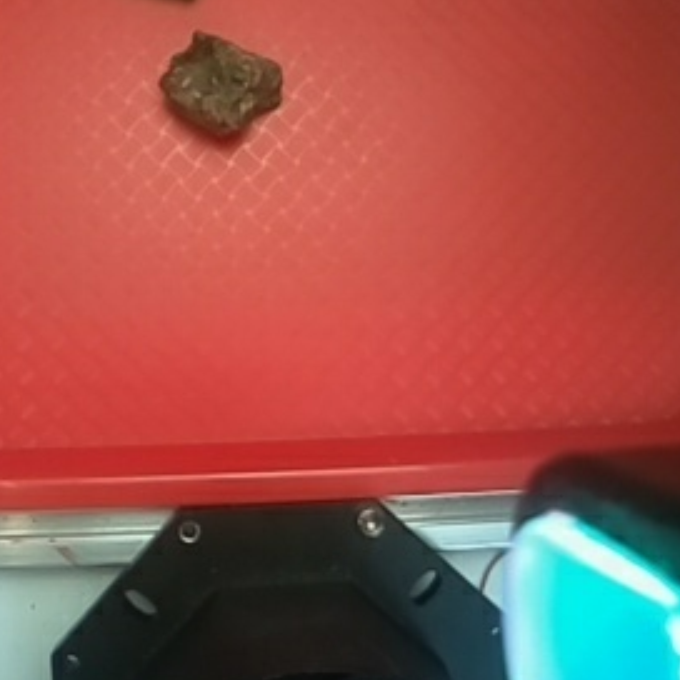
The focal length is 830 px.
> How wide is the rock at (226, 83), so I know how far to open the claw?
The rock at (226, 83): about 36 millimetres.
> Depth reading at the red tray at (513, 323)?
About 266 millimetres from the camera.
